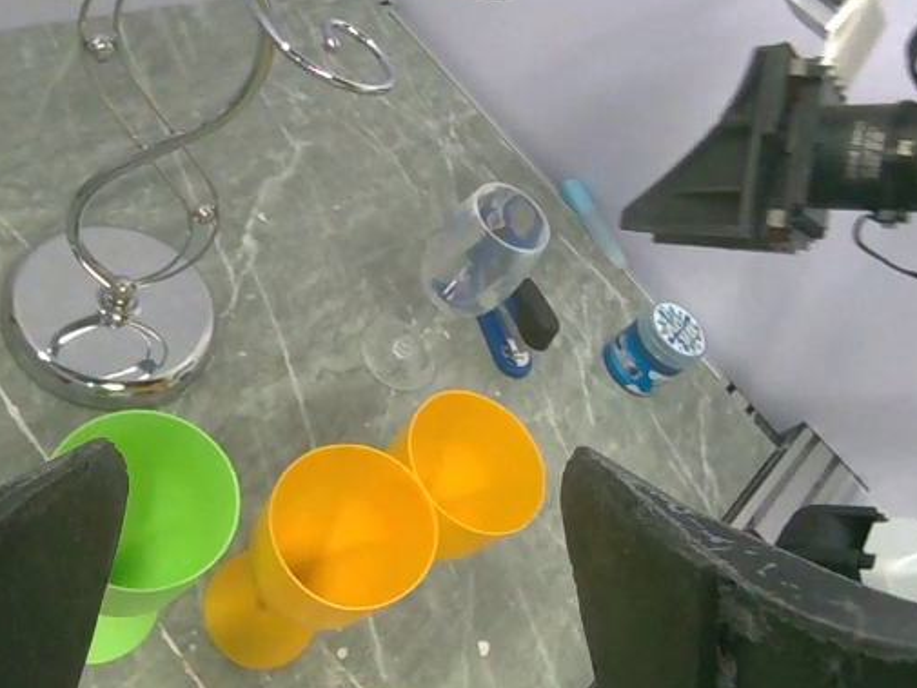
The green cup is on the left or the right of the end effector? Left
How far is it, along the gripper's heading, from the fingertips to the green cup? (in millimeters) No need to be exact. 111mm
